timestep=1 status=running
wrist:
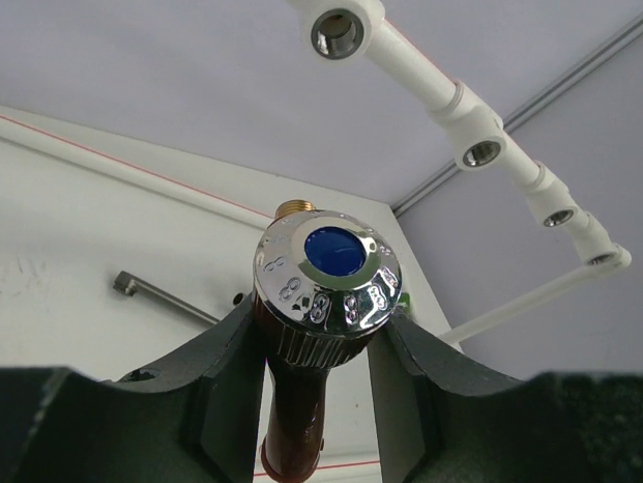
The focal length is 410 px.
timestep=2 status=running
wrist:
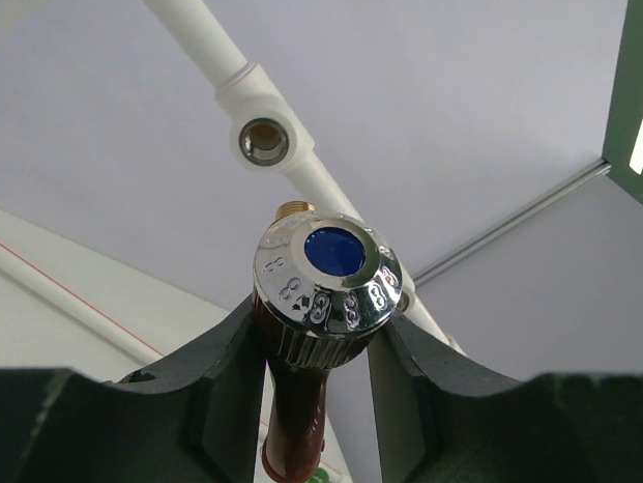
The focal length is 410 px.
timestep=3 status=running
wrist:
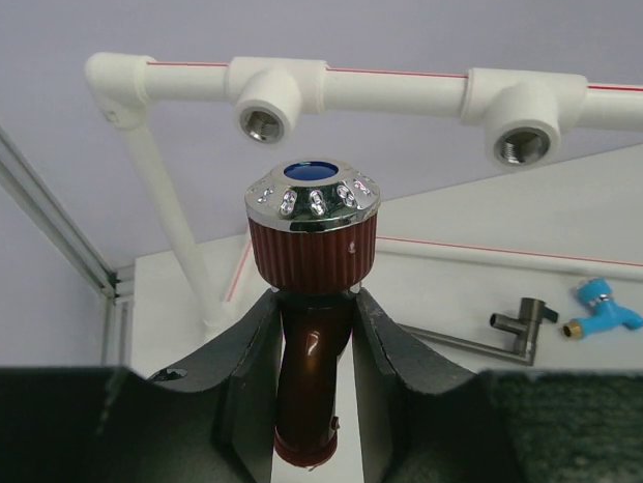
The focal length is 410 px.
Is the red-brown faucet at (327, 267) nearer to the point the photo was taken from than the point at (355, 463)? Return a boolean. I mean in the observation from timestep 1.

true

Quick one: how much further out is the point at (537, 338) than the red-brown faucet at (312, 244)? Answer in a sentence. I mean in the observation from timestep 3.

The front-to-back separation from the red-brown faucet at (312, 244) back to the point at (537, 338) is 0.439 m.

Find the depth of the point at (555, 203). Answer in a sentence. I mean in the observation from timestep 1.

As far as I can tell, the point at (555, 203) is 0.390 m from the camera.

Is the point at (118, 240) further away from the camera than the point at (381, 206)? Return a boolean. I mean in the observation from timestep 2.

false

